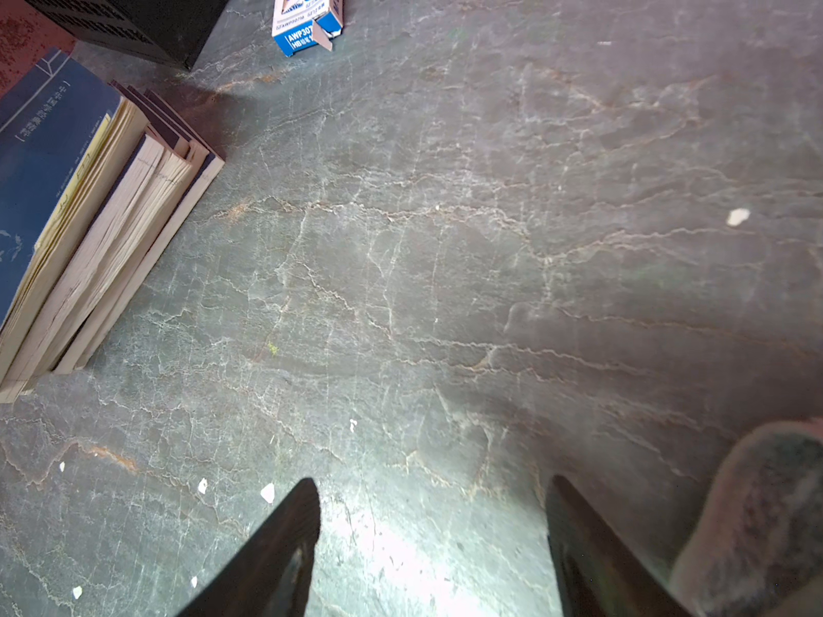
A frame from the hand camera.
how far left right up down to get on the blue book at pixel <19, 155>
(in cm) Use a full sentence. For the TCP to aim directly at the blue book at pixel <19, 155>, the required in-plane correction is 22.1 cm to the left and 7.2 cm up.
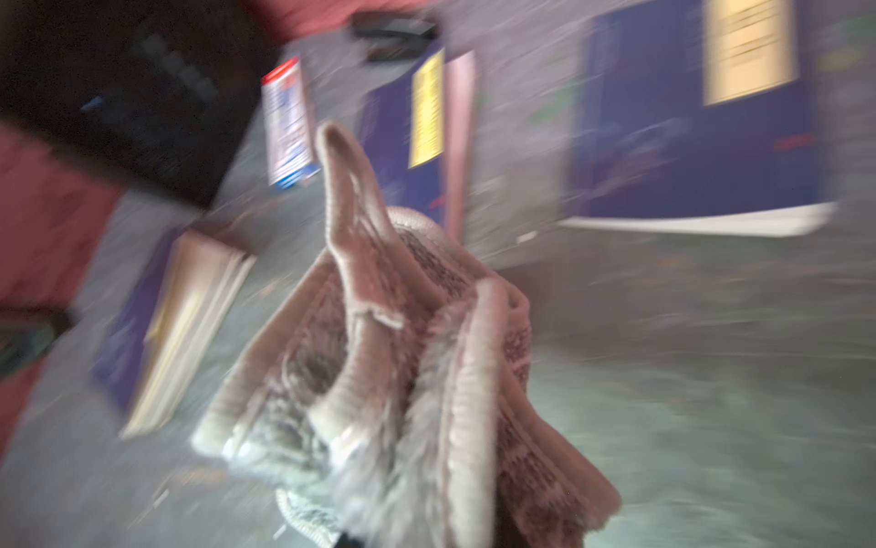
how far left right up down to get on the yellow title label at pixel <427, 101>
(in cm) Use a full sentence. For the TCP to aim directly at the yellow title label at pixel <427, 101>, the required in-plane correction is 0.8 cm to the left and 9.1 cm up.
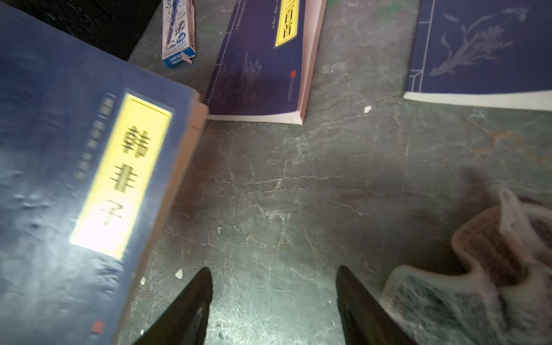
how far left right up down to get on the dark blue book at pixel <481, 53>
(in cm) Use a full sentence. For the TCP to aim directly at the dark blue book at pixel <481, 53>, the required in-plane correction is 16.4 cm to the right and 9.7 cm up.
